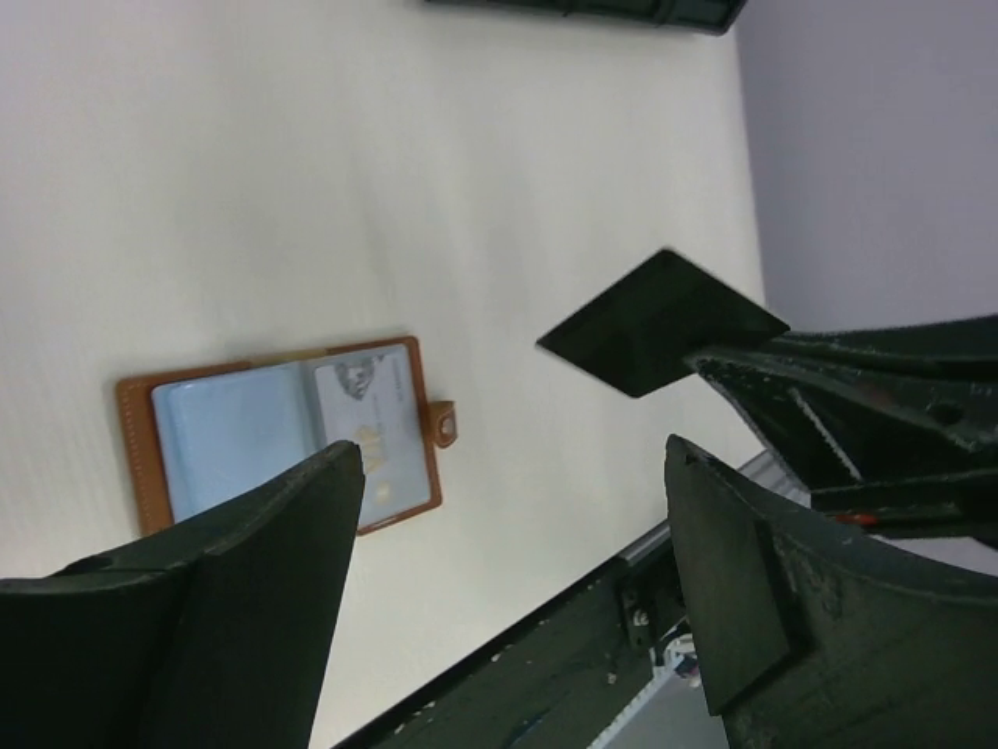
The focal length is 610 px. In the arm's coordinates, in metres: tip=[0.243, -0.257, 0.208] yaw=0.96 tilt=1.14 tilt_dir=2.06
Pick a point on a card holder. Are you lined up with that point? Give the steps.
Card holder: at (215, 429)
Where the gripper would land if it went straight down: (238, 439)
Offset right in the picture ≈ -0.009 m
Offset up in the picture ≈ 0.005 m
Picture right, in the arm's axes = (cos(yaw), sin(yaw)) = (cos(0.96), sin(0.96)) = (0.574, 0.819)
Picture up, in the arm's axes = (-sin(yaw), cos(yaw)) = (-0.819, 0.574)
Move = offset right × picture right + offset up × picture up = -0.009 × (0.574, 0.819) + 0.005 × (-0.819, 0.574) = (-0.009, -0.005) m
Target = tip + move = (0.243, -0.257) + (-0.009, -0.005) = (0.234, -0.262) m
Distance to move = √((-0.009)² + (-0.005)²) = 0.010 m
Lined up (within 0.02 m)? 0.010 < 0.02, so yes
